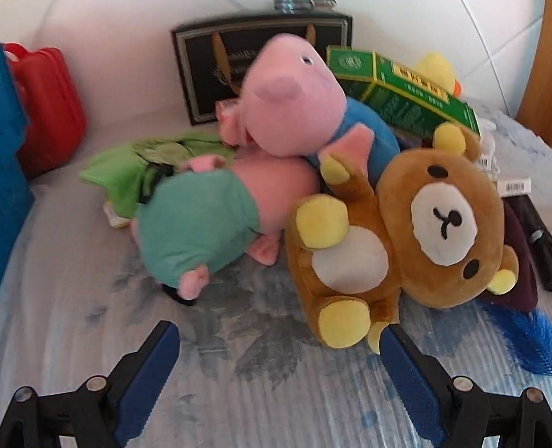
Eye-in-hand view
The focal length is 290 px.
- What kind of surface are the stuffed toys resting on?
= They are on a smooth, light greyish surface that looks slightly shiny.
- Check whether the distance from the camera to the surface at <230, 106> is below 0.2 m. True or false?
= False.
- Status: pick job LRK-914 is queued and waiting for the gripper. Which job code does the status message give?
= LRK-914
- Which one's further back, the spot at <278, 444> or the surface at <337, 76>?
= surface at <337, 76>
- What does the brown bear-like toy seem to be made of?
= Soft plush fabric
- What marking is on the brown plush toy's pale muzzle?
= A dark nose and a stitched mouth line
